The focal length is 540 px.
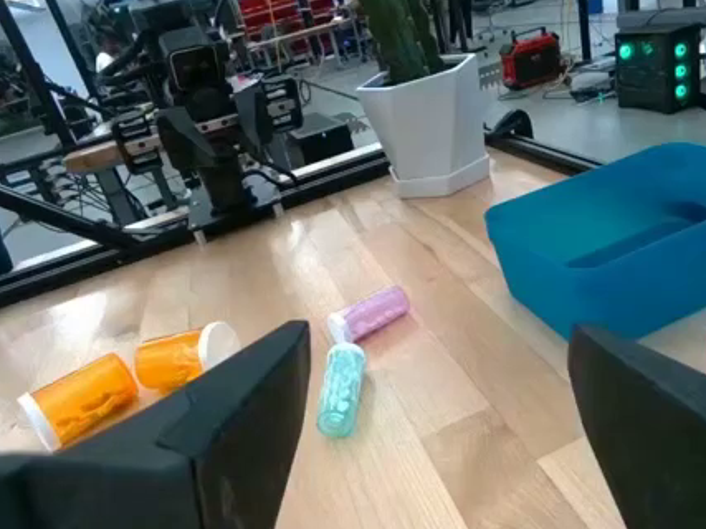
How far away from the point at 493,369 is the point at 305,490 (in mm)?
139

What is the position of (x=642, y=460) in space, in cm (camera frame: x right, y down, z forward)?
(4.4, 3.0, 7.8)

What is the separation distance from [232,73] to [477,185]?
308 mm

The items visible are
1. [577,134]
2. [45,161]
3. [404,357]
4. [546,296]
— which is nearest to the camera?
[546,296]

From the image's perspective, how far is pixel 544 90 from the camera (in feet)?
15.265

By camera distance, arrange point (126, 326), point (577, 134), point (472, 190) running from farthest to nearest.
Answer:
point (577, 134) > point (472, 190) > point (126, 326)

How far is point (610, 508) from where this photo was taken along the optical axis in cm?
23.3

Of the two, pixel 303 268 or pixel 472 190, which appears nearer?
pixel 303 268

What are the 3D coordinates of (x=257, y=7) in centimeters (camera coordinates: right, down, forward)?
(-79.8, -216.8, 449.3)

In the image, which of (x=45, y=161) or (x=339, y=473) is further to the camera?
(x=45, y=161)

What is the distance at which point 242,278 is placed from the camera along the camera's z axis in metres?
0.585

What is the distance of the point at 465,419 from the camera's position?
0.310 m

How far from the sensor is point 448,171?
623mm

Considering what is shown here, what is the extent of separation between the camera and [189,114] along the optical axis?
544 millimetres

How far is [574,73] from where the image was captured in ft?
14.402

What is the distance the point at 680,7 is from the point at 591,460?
4.382 m

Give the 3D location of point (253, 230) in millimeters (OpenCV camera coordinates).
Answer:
(-128, -45, 711)

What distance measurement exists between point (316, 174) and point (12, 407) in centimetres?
47.1

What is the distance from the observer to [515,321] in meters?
0.381

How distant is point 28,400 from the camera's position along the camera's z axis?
39.2 centimetres

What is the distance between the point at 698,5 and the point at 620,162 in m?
4.149

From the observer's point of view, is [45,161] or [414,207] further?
[45,161]

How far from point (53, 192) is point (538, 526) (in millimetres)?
2354
